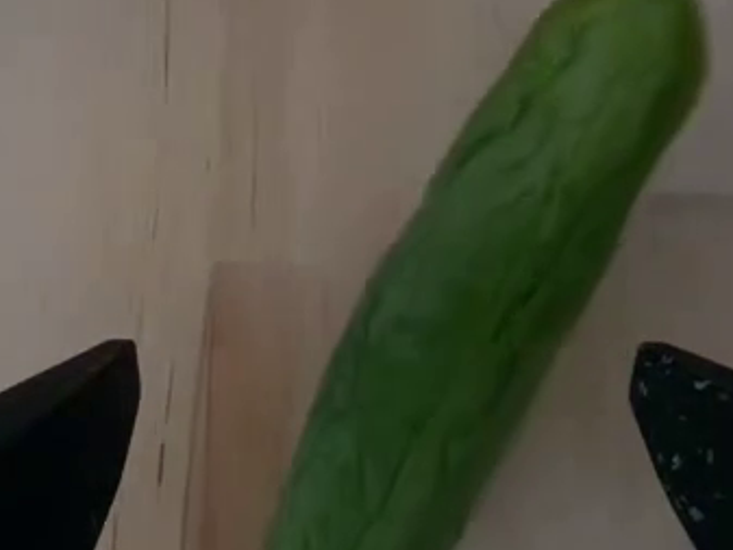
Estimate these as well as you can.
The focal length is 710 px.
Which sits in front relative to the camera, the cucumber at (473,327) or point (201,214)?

cucumber at (473,327)

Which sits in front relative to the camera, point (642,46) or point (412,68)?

point (642,46)

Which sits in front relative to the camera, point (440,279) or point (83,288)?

point (440,279)

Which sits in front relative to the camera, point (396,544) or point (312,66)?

point (396,544)

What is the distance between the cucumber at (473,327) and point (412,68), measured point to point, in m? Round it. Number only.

0.06

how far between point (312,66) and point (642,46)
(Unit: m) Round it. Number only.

0.07

